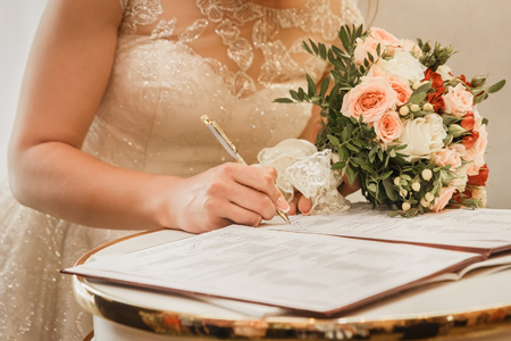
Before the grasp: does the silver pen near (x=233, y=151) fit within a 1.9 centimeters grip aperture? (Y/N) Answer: Y
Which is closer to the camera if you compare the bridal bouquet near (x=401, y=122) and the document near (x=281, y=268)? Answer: The document
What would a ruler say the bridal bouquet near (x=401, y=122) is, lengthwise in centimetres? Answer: 24.5 centimeters
